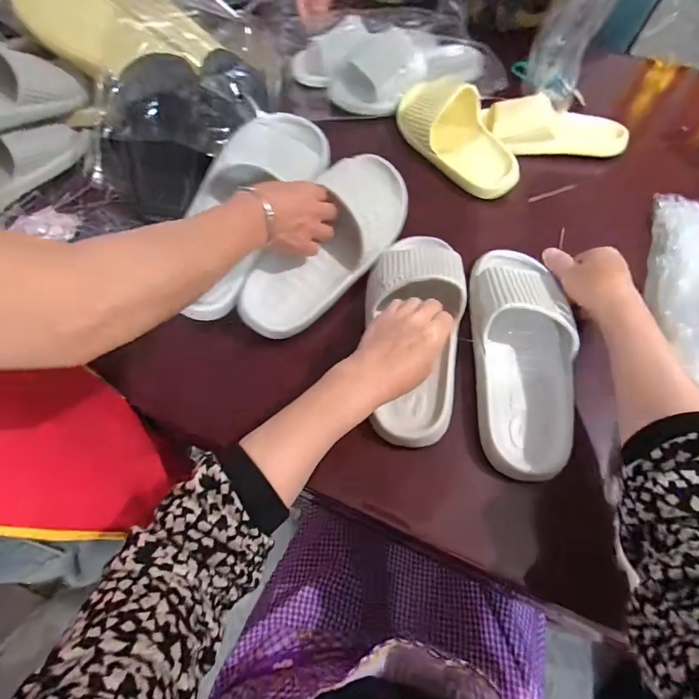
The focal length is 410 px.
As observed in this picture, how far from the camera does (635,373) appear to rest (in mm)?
362

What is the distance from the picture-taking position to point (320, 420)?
1.174 ft

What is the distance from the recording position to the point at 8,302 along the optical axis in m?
0.19

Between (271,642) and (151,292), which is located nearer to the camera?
(151,292)

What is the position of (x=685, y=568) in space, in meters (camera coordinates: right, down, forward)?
(0.213, 0.139, 0.259)

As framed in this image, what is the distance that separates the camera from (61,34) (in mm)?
579

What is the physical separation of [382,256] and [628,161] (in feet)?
1.57

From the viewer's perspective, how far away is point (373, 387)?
37.3 cm

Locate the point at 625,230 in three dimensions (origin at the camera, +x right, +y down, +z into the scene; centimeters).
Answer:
(46.2, -20.0, 68.5)

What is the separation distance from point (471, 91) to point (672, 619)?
0.64 m

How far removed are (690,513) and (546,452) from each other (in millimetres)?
126

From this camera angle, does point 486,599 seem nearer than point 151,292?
No

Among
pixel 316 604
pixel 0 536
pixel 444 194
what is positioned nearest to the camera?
pixel 0 536

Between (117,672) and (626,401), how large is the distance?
1.361ft

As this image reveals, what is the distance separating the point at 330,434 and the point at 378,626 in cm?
33.5

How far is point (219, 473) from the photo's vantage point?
1.044 feet

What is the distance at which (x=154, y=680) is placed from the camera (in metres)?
0.22

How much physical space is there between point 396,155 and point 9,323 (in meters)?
0.56

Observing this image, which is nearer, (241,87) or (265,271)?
(265,271)

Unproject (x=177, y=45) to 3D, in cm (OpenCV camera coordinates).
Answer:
(-26.9, -47.7, 64.1)

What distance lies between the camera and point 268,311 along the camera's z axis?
1.498 ft

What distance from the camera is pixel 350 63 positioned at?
0.69 m

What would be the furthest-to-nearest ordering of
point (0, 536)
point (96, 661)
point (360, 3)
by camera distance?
point (360, 3)
point (0, 536)
point (96, 661)
